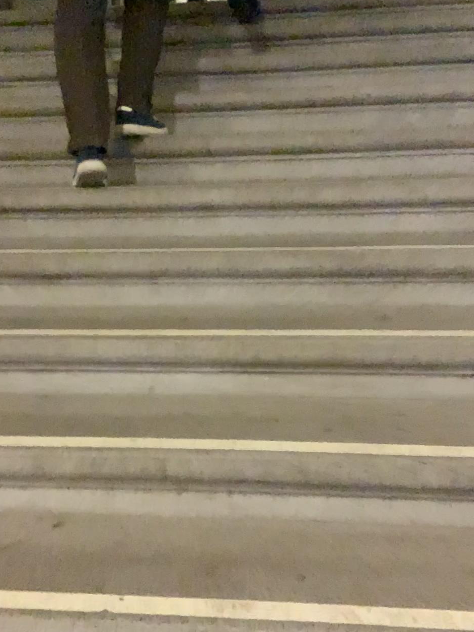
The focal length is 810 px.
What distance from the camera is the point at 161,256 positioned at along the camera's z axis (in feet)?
7.39

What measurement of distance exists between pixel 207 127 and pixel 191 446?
153 cm

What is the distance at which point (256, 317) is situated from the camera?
1.99 m

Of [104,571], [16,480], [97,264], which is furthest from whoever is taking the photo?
[97,264]

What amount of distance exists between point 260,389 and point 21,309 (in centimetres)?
67

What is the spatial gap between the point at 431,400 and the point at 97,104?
1.48 meters

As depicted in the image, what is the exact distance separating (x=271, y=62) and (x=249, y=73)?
0.12m

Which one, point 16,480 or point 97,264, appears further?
point 97,264

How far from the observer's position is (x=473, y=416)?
1722mm

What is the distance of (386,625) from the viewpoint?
4.12ft

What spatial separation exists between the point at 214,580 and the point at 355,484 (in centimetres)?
34

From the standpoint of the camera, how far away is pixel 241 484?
160 centimetres

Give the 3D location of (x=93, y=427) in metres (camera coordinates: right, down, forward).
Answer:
(-0.31, 0.24, 1.73)

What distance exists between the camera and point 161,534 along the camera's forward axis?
1546 millimetres

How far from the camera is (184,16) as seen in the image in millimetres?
3566

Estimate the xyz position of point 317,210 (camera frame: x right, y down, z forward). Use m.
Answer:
(0.24, -0.31, 2.39)

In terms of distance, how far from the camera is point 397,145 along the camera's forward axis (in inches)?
104

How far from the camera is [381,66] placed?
3.03 meters

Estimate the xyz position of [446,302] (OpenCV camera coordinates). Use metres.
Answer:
(0.50, -0.03, 1.96)

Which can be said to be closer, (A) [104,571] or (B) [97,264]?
(A) [104,571]

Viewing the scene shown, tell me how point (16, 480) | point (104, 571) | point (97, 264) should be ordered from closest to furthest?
point (104, 571) < point (16, 480) < point (97, 264)

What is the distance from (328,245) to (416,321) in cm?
40
